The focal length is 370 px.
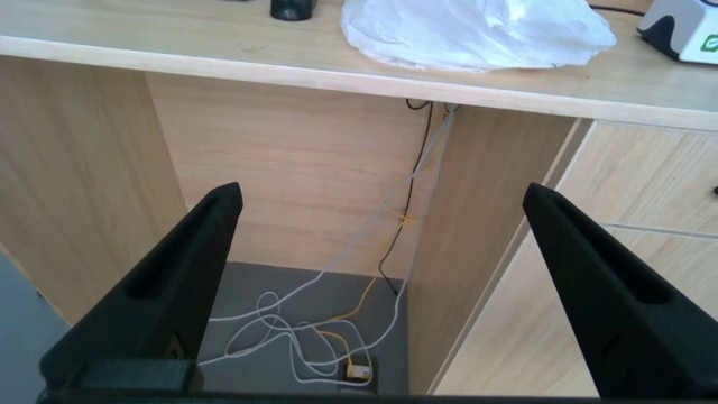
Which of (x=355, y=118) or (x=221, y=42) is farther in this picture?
(x=355, y=118)

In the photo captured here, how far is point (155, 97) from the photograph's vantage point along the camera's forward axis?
0.883 metres

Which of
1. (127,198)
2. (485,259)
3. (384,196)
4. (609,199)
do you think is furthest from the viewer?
(384,196)

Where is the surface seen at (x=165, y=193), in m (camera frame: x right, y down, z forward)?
(-0.520, -0.031, 1.000)

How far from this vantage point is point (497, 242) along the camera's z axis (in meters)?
0.548

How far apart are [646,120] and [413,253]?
876 mm

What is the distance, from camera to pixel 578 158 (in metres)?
0.370

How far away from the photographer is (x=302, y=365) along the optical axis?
108.4 centimetres

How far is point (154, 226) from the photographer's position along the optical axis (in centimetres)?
97.6

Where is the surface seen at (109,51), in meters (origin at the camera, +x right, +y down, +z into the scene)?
(-0.222, -0.137, 0.331)

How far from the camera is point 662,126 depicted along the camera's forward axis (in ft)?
1.102

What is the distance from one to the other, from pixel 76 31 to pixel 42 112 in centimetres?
35.7

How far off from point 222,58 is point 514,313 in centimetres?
53.3

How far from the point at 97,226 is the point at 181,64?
0.614m

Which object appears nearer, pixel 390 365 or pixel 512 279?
pixel 512 279

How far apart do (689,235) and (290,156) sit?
80.0 cm

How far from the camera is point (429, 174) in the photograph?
37.75 inches

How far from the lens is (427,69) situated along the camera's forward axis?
0.350 meters

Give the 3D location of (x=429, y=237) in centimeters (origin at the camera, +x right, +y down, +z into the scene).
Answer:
(18.3, 8.4, 98.3)

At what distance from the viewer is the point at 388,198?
1037mm

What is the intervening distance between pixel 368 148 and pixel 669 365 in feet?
2.917

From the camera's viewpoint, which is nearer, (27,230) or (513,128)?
(513,128)

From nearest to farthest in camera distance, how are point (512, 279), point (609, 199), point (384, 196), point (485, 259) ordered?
point (609, 199) → point (512, 279) → point (485, 259) → point (384, 196)
